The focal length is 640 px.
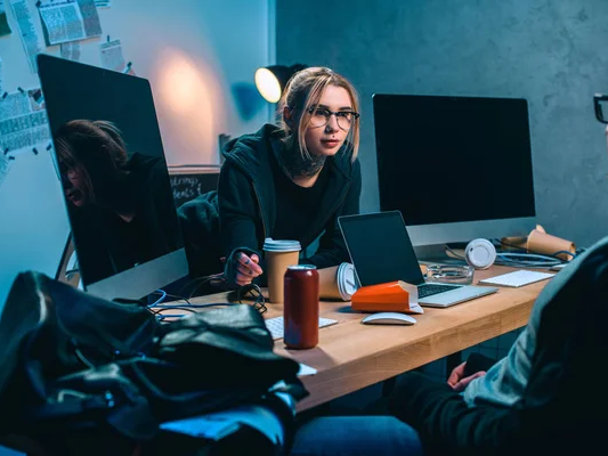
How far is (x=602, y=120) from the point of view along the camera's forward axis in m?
1.16

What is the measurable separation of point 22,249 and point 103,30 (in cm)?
105

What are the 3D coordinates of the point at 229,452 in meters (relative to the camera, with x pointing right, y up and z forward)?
(-0.11, -0.32, 0.91)

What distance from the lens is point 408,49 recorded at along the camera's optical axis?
2888 millimetres

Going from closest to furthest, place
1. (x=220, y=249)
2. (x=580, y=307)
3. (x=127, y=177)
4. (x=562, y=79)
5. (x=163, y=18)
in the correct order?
1. (x=580, y=307)
2. (x=127, y=177)
3. (x=220, y=249)
4. (x=562, y=79)
5. (x=163, y=18)

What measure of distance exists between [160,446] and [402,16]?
97.9 inches

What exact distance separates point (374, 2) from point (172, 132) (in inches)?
47.1

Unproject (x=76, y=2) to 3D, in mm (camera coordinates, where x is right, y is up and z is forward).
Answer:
(-998, 991, 2822)

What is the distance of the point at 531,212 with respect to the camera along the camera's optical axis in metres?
2.33

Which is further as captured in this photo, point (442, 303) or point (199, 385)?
point (442, 303)

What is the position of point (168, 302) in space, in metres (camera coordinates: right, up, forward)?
(-0.34, -0.19, 1.59)

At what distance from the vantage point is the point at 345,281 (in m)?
1.57

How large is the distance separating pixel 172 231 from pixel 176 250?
0.05 m

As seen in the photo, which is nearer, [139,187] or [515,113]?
[139,187]

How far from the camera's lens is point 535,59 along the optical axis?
8.31ft

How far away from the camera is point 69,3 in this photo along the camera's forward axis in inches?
110

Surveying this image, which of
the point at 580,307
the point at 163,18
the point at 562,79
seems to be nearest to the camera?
the point at 580,307

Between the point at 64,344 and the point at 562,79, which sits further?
the point at 562,79

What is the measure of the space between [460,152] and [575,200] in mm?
656

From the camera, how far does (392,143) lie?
2.00 meters

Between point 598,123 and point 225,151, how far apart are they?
146 centimetres

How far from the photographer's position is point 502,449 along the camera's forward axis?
87cm

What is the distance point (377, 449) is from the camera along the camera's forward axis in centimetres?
105
